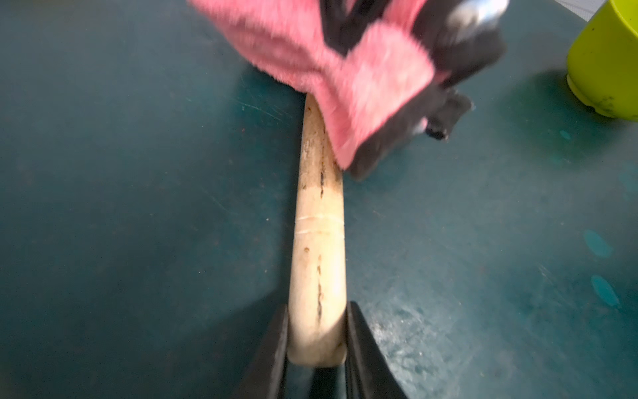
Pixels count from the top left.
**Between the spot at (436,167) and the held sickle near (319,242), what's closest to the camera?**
the held sickle near (319,242)

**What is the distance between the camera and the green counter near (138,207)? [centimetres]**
10.2 centimetres

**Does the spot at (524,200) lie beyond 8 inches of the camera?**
no

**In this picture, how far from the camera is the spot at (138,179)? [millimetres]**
107 millimetres

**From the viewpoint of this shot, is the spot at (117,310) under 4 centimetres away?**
no

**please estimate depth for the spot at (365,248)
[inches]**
4.5 inches

